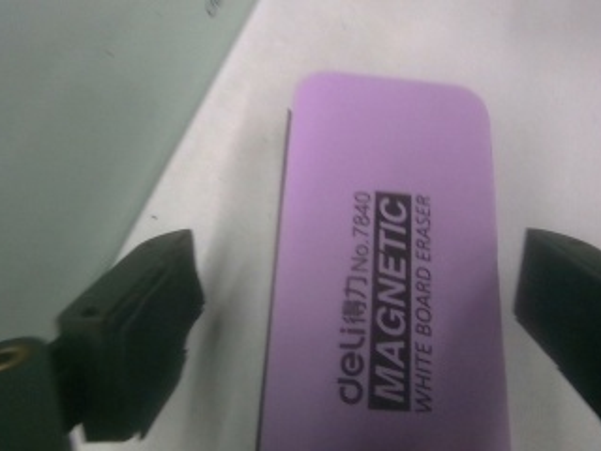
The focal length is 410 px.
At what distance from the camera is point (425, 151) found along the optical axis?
10.0cm

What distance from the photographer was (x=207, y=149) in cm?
12.6

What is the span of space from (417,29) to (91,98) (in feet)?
0.358

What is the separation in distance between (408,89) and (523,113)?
0.056 meters

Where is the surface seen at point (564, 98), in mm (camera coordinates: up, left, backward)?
(44, -92, -137)

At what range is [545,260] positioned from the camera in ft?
0.263

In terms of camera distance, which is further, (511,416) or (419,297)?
(511,416)

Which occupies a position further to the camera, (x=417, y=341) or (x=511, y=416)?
(x=511, y=416)

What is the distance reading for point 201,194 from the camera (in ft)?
0.400

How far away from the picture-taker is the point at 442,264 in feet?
0.303

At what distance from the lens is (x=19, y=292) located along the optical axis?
93mm

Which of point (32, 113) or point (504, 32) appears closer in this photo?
point (32, 113)

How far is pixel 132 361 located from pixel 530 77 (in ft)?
0.491

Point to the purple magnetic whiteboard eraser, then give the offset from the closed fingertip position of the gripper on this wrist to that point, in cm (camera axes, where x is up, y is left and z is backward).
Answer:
(384, 282), offset (-0.5, -0.4, 2.3)

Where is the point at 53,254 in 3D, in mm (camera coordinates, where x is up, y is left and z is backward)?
(-7, 58, -98)

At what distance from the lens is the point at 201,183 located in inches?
4.84

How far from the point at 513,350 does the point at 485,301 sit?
37 millimetres

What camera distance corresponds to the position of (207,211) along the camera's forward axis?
121mm
